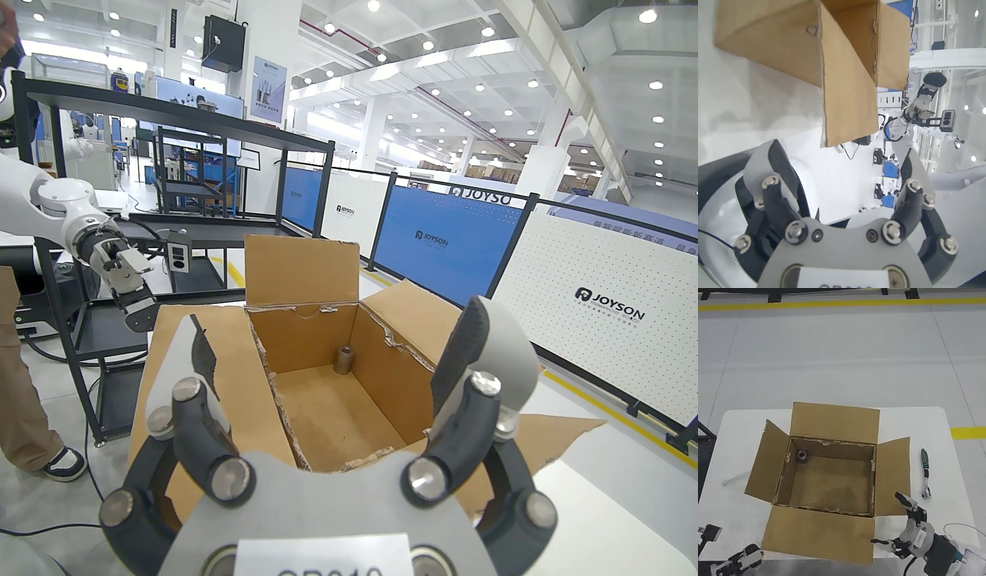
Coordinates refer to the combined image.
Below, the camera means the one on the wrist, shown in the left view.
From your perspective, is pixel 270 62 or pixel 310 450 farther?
pixel 270 62

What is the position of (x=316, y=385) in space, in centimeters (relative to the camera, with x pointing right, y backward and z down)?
(-4.1, -52.0, 19.2)

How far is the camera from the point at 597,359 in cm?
171.9

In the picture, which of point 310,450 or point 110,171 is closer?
point 310,450

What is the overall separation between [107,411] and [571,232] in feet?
9.100

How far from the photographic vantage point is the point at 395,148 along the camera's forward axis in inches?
245.73

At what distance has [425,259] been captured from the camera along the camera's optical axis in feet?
9.045

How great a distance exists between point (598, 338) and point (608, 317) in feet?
0.515

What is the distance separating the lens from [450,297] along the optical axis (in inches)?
102.52

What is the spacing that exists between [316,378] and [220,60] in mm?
3858

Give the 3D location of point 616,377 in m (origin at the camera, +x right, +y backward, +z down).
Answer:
(1.881, -1.629, 0.594)

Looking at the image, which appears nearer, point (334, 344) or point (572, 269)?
point (334, 344)

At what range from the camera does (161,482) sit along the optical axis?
7.3 centimetres

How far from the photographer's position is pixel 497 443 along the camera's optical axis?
2.98 inches

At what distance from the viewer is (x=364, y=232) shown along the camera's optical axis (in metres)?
3.308

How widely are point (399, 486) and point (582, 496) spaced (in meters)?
0.590

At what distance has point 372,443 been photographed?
426 mm
